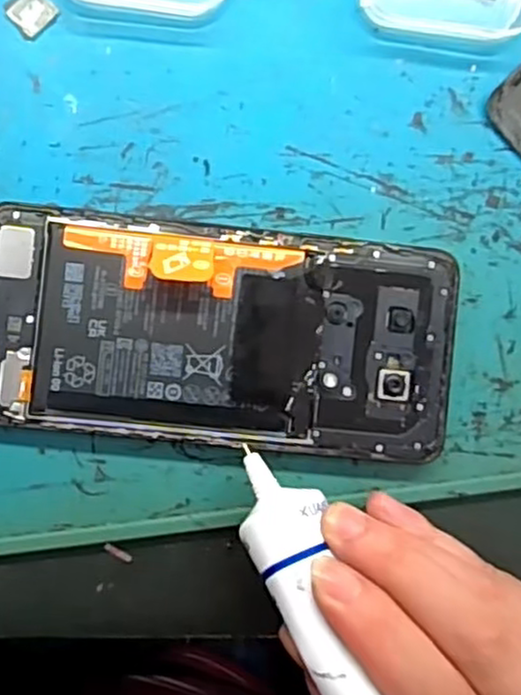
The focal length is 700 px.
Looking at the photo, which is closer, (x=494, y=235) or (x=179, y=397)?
(x=179, y=397)

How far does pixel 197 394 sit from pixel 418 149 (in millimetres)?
117

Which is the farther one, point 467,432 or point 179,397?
point 467,432

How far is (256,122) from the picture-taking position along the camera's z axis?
244mm

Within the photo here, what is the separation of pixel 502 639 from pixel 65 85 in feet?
0.712

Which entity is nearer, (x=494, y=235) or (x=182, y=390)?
(x=182, y=390)

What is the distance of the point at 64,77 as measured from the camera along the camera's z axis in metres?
0.233

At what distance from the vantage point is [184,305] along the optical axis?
233 millimetres

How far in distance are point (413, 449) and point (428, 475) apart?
15mm

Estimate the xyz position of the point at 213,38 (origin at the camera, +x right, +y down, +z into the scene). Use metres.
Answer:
(-0.017, -0.108, 0.241)

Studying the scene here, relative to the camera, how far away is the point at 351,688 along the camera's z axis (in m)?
0.195

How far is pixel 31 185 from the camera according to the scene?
23.2cm

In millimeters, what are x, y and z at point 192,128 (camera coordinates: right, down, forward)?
(-24, -76, 241)

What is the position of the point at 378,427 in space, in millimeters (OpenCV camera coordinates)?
(39, 27, 244)

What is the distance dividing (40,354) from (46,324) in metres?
0.010

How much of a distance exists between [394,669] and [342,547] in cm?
3.4

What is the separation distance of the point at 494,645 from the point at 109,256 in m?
0.160

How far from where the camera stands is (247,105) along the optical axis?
0.243m

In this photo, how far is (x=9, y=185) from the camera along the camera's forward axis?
230mm

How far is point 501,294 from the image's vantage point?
259 millimetres

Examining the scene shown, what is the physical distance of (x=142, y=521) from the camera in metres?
0.240
